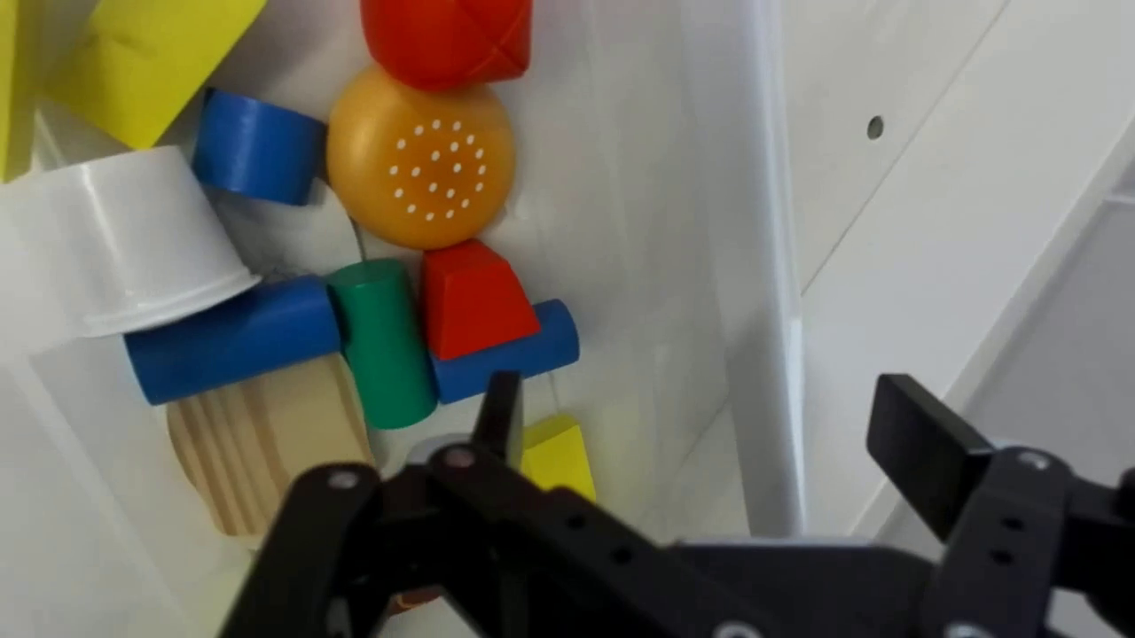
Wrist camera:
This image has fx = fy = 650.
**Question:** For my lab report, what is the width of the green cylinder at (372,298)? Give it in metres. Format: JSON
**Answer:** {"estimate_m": 0.028}

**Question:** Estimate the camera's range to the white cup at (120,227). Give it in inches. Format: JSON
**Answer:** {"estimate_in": 6.9}

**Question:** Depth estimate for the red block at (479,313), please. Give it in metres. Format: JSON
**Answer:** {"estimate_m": 0.239}

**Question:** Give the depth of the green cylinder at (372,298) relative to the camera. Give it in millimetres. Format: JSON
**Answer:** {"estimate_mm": 231}

